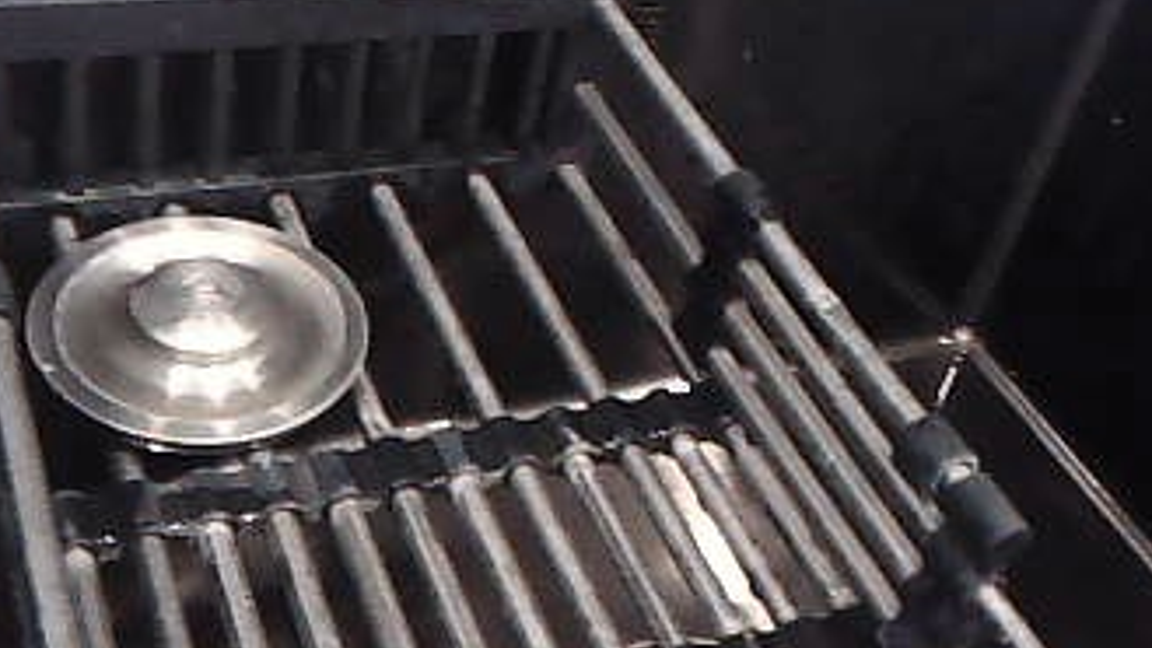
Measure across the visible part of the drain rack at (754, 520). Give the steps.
Real size ≈ 19.7 cm
Edges: (21, 599), (956, 435)
Size in pixels = sqrt((956 - 21)^2 + (599 - 435)^2) = 949 px
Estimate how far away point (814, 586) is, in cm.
39.5
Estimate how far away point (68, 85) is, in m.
0.429
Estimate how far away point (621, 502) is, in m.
0.416
